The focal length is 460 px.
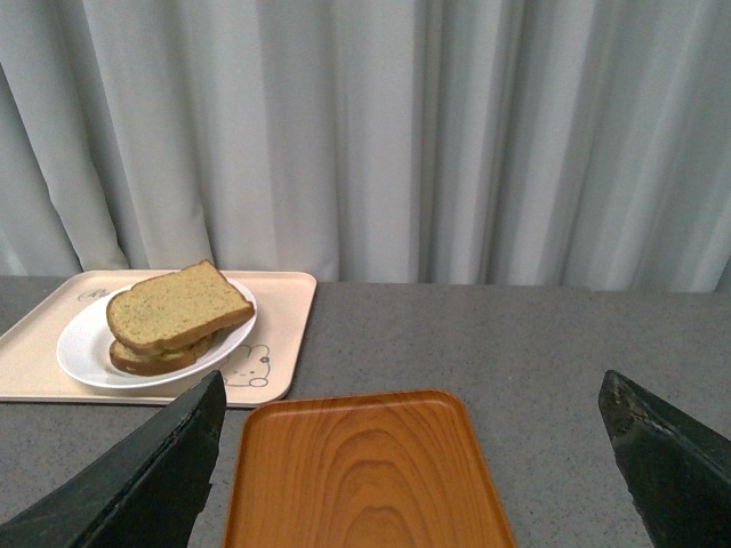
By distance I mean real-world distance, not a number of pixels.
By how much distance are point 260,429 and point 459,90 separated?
46.8 centimetres

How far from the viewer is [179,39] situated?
0.541 meters

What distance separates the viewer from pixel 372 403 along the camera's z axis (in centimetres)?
46.7

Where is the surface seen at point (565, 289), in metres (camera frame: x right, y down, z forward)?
(0.298, 0.015, 0.675)

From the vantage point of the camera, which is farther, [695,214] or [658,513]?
[695,214]

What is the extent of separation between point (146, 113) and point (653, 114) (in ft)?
2.080

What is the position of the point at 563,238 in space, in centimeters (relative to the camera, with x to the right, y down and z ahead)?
(29.1, -6.1, 66.6)

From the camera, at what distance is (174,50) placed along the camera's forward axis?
0.542 m

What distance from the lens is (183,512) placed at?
82 mm

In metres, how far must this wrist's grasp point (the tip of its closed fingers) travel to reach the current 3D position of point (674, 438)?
0.051

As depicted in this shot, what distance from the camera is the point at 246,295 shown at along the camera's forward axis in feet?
1.959

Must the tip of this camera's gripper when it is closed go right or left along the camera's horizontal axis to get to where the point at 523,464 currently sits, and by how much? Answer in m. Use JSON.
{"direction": "right", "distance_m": 0.135}

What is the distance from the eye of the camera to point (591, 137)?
606 mm

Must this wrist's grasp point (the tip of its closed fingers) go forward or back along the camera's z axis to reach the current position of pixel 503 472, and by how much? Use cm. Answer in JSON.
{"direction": "forward", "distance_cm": 30.1}

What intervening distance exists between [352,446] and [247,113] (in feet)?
1.350

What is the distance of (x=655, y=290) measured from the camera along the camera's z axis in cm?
69.3

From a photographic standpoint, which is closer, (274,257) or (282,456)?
(282,456)

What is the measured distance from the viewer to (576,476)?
397mm

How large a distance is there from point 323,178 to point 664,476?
0.577 meters

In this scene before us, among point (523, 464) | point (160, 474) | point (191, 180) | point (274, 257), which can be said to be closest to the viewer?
point (160, 474)

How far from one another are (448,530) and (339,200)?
44.0cm

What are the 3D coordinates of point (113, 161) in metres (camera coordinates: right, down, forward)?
(-0.344, -0.161, 0.616)

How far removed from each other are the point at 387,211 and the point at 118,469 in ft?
1.931

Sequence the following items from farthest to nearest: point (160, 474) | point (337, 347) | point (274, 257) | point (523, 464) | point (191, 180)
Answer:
1. point (274, 257)
2. point (191, 180)
3. point (337, 347)
4. point (523, 464)
5. point (160, 474)

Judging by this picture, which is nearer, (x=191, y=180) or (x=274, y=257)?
(x=191, y=180)

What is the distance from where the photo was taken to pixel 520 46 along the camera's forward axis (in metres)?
0.565

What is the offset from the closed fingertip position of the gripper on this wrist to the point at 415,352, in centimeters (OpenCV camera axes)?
(5.1, 6.5, 44.5)
